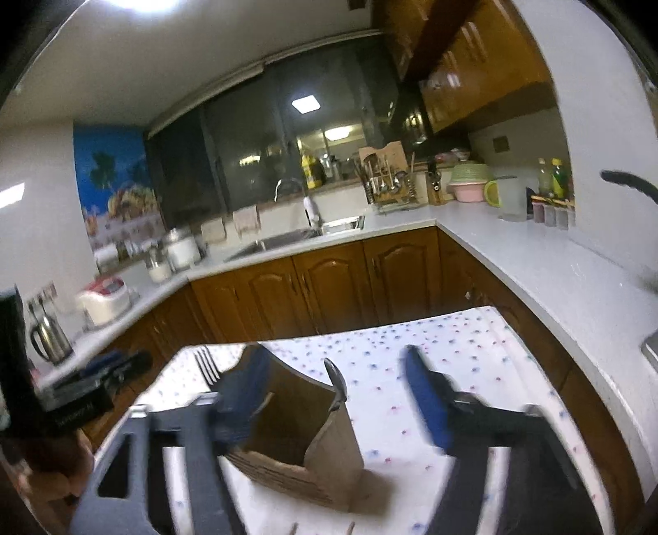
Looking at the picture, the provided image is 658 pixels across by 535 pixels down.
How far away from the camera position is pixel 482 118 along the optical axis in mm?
902

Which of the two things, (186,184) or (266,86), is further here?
(186,184)

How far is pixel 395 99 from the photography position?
142.9cm

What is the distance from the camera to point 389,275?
118.5 centimetres

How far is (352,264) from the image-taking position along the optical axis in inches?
46.86

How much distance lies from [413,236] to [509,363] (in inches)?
34.30

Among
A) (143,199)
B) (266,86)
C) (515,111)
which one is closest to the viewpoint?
(515,111)

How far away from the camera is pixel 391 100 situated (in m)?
1.44

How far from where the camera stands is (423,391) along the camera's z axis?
8.8cm

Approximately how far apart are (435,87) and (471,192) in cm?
66.1

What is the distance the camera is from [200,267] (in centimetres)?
146.0

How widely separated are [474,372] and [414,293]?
0.91 metres

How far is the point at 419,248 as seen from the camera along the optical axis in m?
1.12

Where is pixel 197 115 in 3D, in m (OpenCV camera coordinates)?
(-1.186, -1.447, 1.603)

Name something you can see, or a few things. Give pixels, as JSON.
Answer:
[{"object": "holder", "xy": [304, 449]}, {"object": "spoon", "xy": [335, 379]}, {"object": "fork", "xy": [206, 364]}, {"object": "kettle", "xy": [49, 338]}]

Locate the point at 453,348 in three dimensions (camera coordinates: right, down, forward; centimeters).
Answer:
(19.8, 10.9, 37.6)

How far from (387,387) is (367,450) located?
10.9cm

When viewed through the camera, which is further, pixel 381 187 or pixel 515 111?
pixel 381 187
